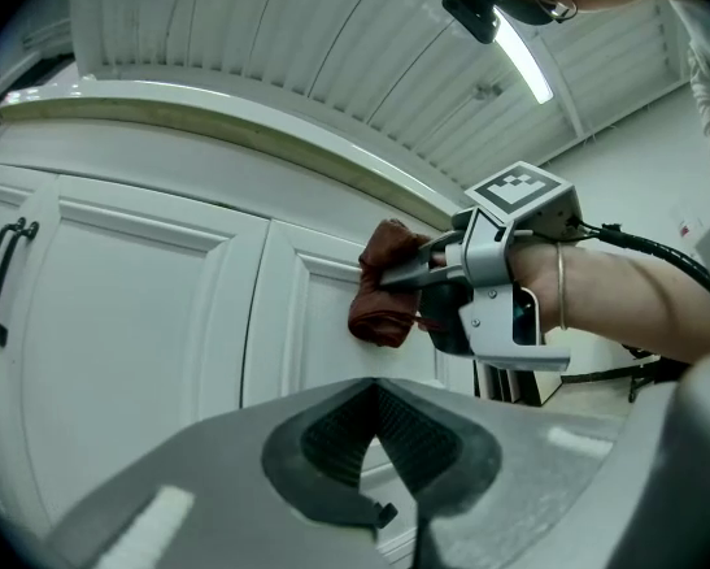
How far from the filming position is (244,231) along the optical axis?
7.25 inches

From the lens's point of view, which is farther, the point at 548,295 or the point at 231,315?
the point at 231,315

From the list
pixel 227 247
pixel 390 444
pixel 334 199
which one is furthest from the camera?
pixel 334 199

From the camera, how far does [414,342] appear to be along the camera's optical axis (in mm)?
259

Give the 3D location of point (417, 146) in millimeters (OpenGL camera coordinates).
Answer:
(775, 1779, -2105)

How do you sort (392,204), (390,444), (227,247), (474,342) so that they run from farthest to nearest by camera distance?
(392,204), (227,247), (474,342), (390,444)

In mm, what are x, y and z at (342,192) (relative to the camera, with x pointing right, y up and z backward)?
(-20, 131, -264)

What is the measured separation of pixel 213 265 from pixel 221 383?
4.15 inches

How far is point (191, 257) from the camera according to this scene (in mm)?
157

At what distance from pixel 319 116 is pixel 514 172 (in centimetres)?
243.2

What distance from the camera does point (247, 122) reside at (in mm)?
179

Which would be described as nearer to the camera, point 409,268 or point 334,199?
point 409,268

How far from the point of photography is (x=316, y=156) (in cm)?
22.9

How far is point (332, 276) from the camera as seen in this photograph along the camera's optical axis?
0.22 meters

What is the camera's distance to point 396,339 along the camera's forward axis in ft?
0.60

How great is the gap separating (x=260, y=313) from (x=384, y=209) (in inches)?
9.28

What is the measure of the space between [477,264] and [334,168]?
227 millimetres

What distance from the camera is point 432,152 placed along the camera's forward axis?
2.15 meters

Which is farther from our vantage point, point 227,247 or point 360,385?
point 227,247

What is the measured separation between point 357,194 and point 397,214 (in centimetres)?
7.8

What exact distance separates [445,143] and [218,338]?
287.2 cm

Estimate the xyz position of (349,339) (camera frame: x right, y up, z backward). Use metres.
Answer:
(-0.006, -0.062, -0.216)

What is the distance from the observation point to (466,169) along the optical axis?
228.8 centimetres
